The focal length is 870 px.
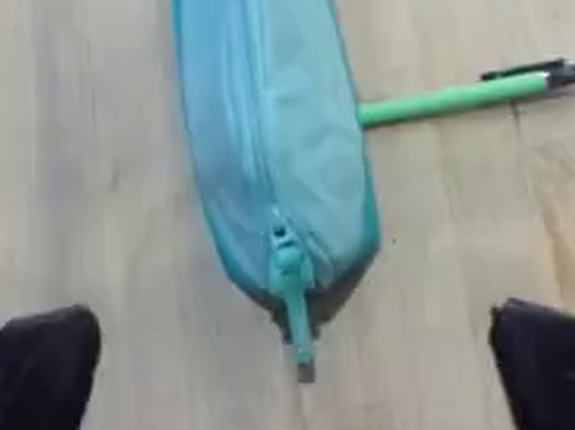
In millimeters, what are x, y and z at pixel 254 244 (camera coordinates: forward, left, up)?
(366, 14, -13)

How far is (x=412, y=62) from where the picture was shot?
470 mm

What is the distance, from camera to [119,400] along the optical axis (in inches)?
15.84

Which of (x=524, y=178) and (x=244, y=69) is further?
(x=524, y=178)

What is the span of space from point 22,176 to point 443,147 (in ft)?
0.71

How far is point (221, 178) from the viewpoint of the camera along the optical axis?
370 millimetres

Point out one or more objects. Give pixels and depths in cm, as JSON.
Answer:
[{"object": "bag", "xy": [268, 116], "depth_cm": 35.8}, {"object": "pen", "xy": [481, 90], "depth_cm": 45.0}]

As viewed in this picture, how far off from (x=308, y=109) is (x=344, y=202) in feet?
0.14

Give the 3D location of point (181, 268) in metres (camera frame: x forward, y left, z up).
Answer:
(0.427, 0.053, -0.027)

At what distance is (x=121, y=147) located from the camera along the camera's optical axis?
0.45 metres

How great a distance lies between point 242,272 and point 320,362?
0.06m

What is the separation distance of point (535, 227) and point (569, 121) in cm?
6.4

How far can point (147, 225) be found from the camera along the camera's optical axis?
1.431 feet

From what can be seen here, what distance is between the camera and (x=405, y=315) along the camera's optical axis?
415 mm

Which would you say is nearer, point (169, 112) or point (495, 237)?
point (495, 237)

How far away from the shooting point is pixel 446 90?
45.2 cm

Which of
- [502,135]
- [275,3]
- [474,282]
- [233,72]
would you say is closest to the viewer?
[233,72]

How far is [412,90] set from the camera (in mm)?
463
